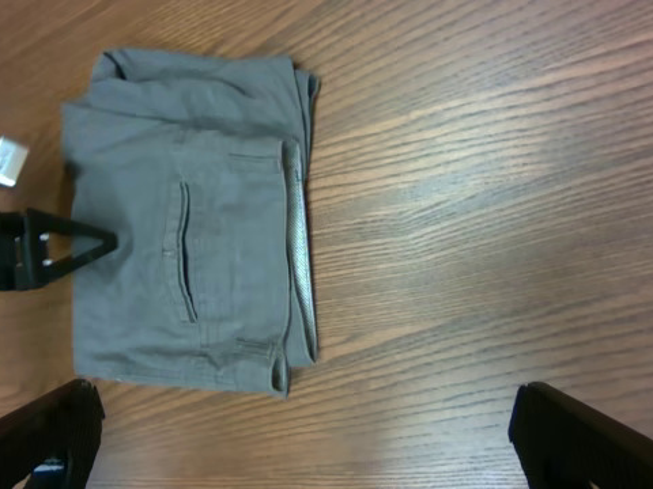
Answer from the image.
(1) Estimate the real-world distance between point x=475, y=218 and the small white connector at pixel x=4, y=160. In centimeters, please.
Solution: ~38.5 cm
(2) Range to the small white connector at pixel x=4, y=160 in centimeters?
Solution: ~35.5 cm
(3) Depth to point x=475, y=218, please. In centimeters, please.
Solution: ~33.6 cm
(4) I'd like the distance from the camera to point x=449, y=184. In centimeters, please.
Solution: ~34.1 cm
